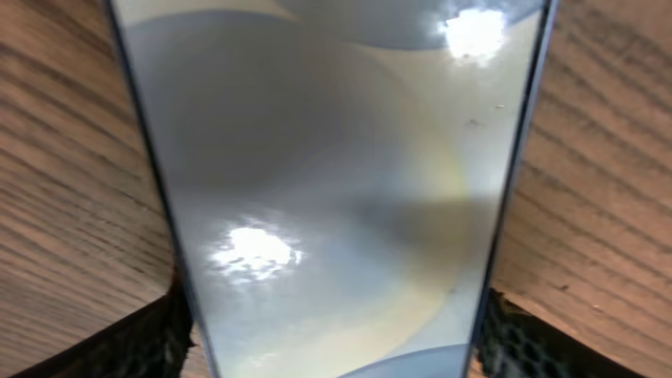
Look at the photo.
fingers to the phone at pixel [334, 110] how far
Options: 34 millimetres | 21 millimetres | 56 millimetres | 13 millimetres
56 millimetres
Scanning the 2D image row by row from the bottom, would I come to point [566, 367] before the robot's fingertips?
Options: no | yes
yes
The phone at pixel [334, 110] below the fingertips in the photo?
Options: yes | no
no
